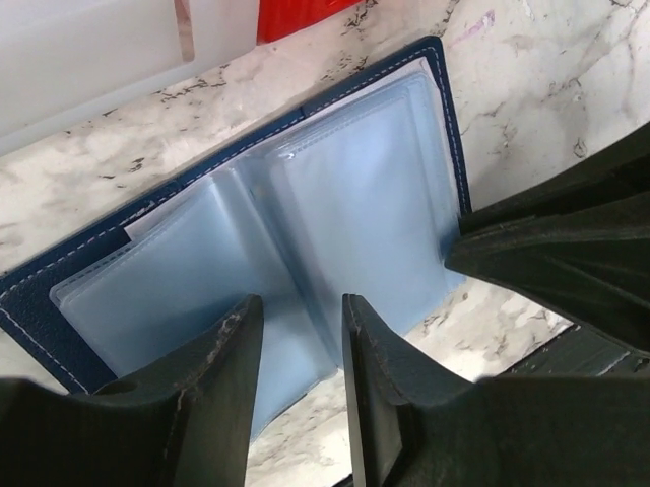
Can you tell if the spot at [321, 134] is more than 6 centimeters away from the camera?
Yes
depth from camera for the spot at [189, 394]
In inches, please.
2.6 inches
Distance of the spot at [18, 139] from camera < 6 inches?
Yes
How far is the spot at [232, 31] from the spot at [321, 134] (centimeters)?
5.5 centimeters
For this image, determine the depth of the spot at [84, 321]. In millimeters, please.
125 millimeters
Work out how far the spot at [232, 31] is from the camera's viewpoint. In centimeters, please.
8.9 centimeters
